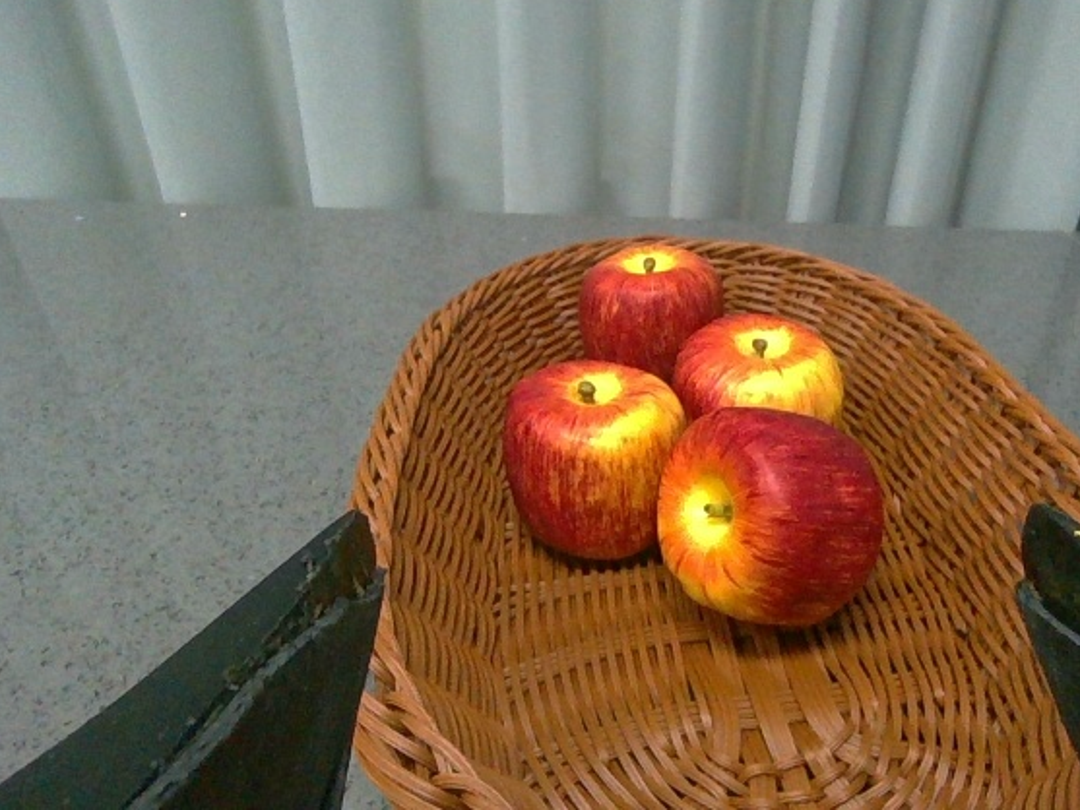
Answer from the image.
Would the red-yellow apple located at (772, 495) make it through a 200 mm-wide passage? True or false? true
